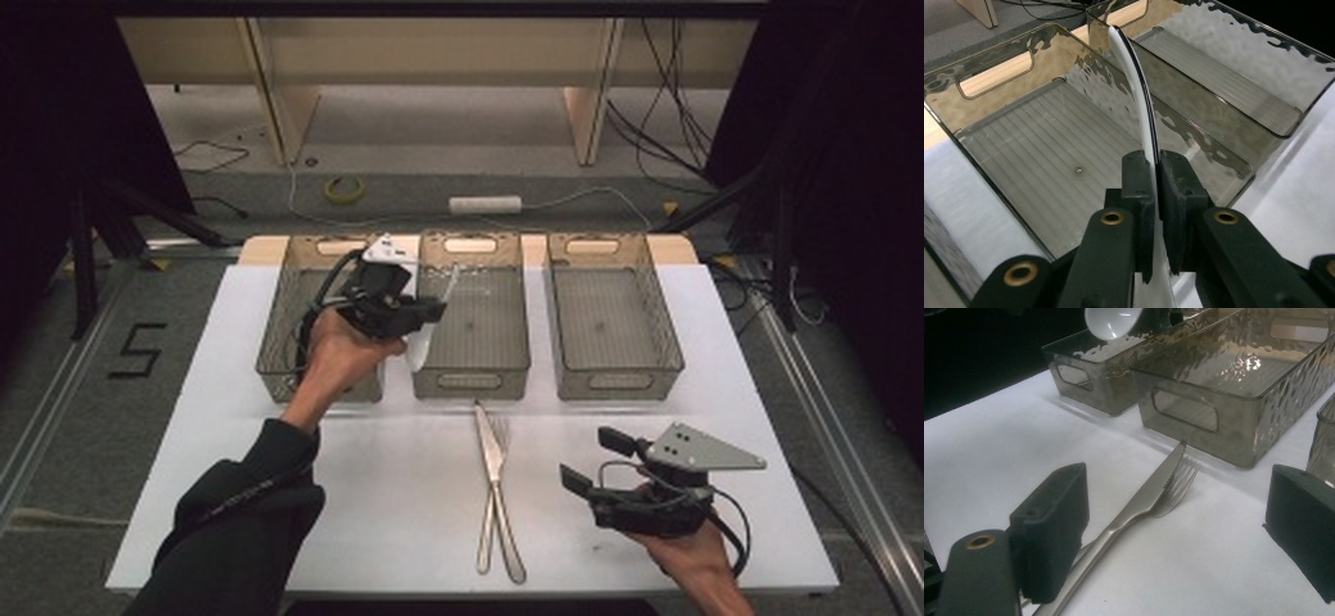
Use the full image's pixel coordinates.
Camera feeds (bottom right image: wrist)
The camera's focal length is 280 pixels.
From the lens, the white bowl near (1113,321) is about 26.2 cm away.
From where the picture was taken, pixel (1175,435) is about 31.0 cm away.
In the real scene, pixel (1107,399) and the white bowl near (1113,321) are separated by 12.1 cm, point to point.
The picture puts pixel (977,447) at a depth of 39.2 cm.
